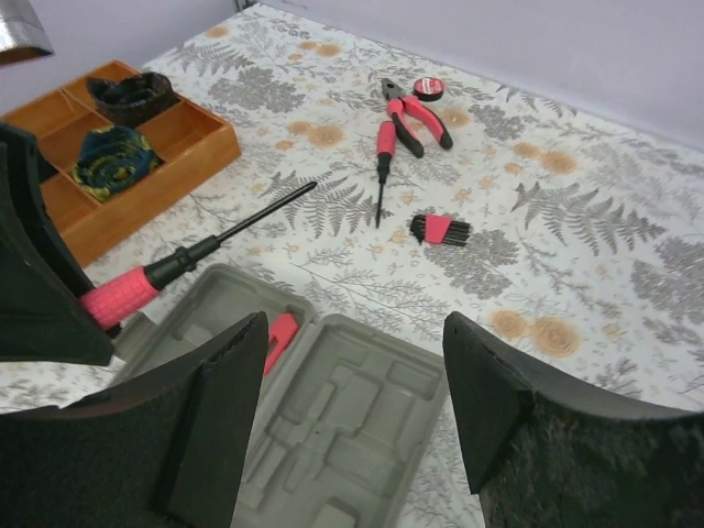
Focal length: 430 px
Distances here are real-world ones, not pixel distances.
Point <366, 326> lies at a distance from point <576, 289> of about 20.7 cm.
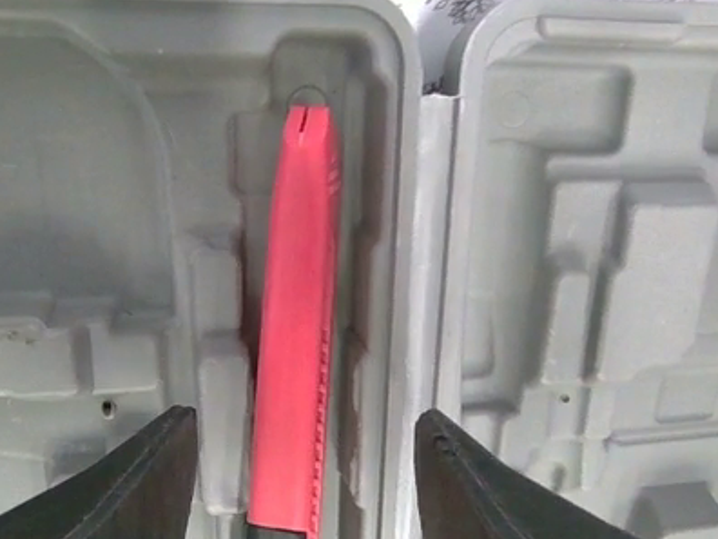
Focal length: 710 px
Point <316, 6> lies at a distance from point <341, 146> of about 3.2 cm.
